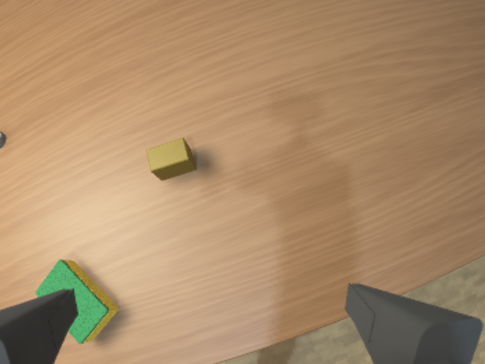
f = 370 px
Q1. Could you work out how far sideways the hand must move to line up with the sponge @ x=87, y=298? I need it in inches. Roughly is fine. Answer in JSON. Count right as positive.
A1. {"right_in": -6}

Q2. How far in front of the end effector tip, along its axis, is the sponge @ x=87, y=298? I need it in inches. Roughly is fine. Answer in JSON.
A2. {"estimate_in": 10}

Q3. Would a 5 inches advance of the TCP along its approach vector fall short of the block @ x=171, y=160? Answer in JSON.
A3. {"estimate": true}

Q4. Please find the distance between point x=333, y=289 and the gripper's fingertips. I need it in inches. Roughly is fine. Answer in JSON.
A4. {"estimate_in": 13}

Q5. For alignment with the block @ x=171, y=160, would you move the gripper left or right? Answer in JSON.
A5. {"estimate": "left"}

